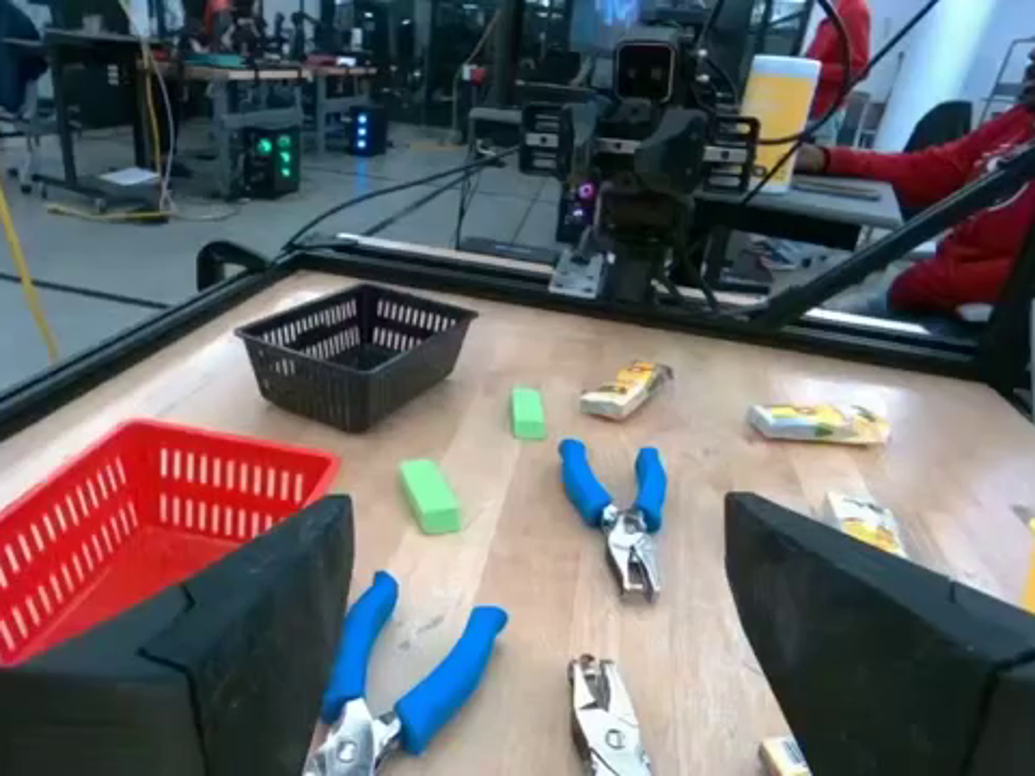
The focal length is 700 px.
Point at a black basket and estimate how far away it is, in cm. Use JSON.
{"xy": [359, 348], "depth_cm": 57.9}
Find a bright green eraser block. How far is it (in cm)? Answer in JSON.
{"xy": [430, 494], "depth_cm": 39.5}
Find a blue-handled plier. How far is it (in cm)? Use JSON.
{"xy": [367, 736], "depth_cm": 25.2}
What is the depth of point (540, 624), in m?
0.330
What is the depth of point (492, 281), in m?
0.752
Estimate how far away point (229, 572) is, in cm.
7.9
